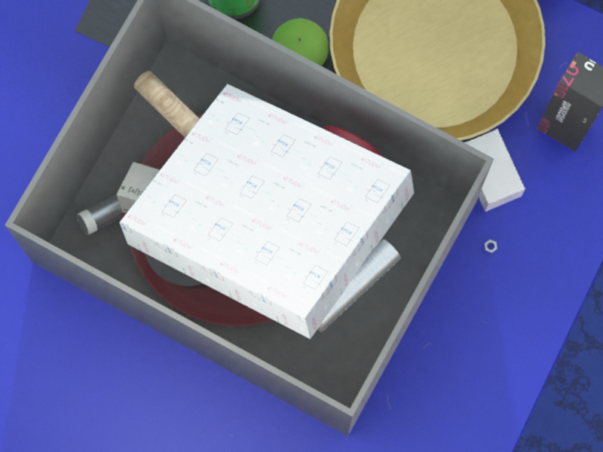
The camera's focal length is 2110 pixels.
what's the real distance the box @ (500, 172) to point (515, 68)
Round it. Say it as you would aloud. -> thirteen centimetres
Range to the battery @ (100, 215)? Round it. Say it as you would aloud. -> two hundred thirty centimetres
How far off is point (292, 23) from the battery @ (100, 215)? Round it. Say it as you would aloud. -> thirty centimetres
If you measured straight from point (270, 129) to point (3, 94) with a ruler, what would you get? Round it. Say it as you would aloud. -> thirty-seven centimetres
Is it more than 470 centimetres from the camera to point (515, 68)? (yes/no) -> no
